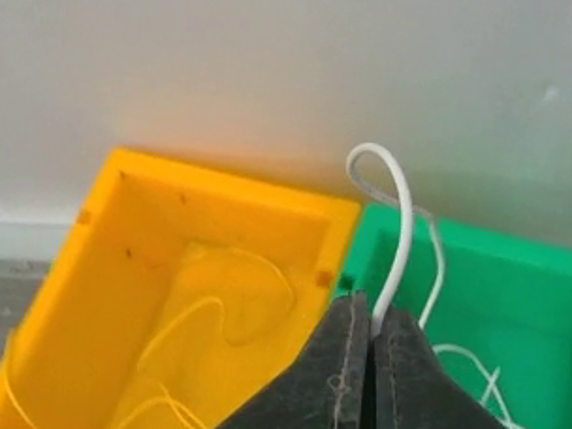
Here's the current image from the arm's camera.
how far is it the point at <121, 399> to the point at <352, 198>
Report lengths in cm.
14.7 centimetres
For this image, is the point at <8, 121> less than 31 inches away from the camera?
Yes
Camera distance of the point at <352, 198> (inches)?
14.5 inches
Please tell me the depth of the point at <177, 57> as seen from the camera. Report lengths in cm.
30.1 centimetres
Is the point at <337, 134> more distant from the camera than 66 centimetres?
No
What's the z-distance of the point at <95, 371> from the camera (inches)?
14.8 inches
